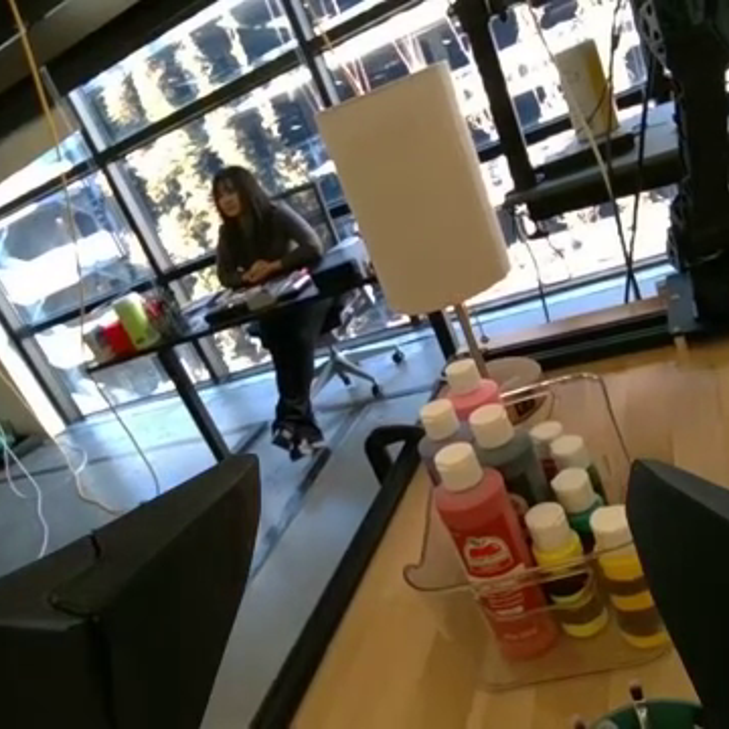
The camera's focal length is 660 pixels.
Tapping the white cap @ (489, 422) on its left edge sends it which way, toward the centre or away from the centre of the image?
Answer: Away from the centre.
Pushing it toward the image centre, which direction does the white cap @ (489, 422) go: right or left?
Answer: Left.
